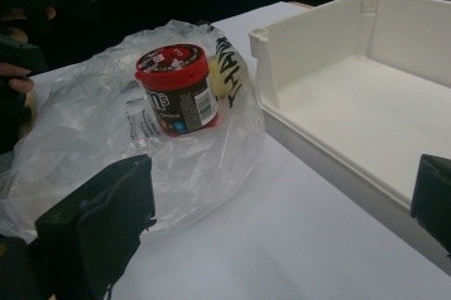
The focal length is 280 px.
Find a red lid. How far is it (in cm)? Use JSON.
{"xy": [173, 67], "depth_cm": 23.6}
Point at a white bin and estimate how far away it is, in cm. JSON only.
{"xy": [382, 116], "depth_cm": 28.1}
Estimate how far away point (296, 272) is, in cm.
17.6
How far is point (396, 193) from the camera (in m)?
0.182
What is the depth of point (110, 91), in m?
0.317
